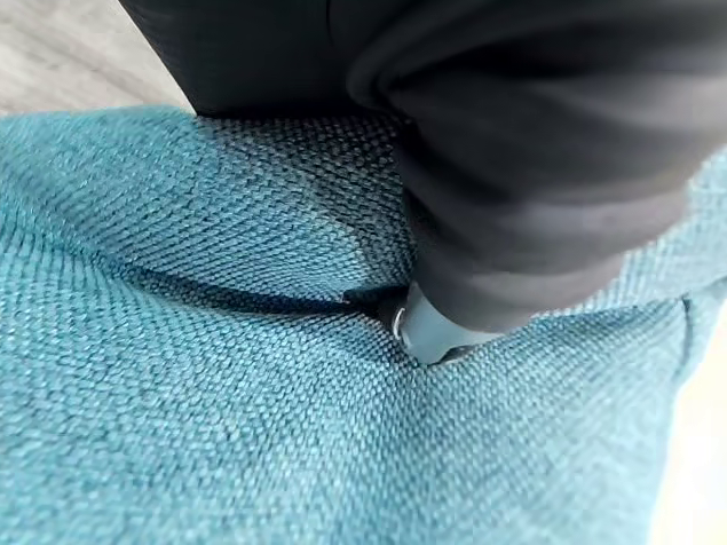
### In this image, which is closer: the spot at (624, 473) or the spot at (468, 121)?
Options: the spot at (624, 473) | the spot at (468, 121)
the spot at (468, 121)

### Find the depth of the spot at (523, 202).
Options: 2.4 inches | 5.2 inches
2.4 inches

### Depth of the spot at (186, 516) from the viewer?
Options: 2.2 inches | 3.3 inches
3.3 inches

